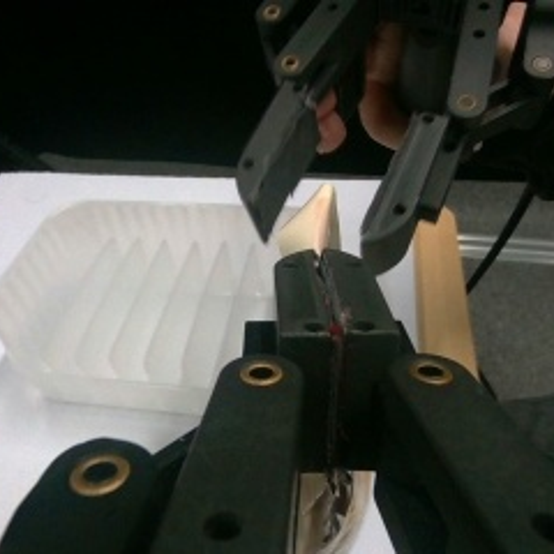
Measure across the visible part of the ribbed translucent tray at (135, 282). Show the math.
Actual size ≈ 16.4 cm
Opposite edges: (127, 407), (135, 204)
Size in the image = √((135 − 127)² + (407 − 204)²) = 203 px
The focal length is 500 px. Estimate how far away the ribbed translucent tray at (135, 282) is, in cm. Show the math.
Depth = focal length × actual size ÷ size in the image = 500 × 16.4 ÷ 203 = 40.4 cm
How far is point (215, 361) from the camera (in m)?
0.34
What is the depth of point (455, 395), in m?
0.07
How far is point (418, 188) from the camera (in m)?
0.13
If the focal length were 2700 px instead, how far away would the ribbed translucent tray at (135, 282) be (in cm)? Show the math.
Depth = focal length × actual size ÷ size in the image = 2700 × 16.4 ÷ 203 = 218.1 cm
